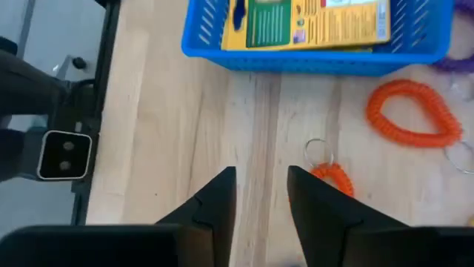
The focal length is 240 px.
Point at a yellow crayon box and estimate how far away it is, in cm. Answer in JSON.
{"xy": [270, 25], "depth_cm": 18.0}
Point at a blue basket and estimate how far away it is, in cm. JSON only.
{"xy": [422, 17], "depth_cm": 13.4}
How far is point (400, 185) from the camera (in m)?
0.165
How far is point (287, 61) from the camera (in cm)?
16.5
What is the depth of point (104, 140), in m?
0.247
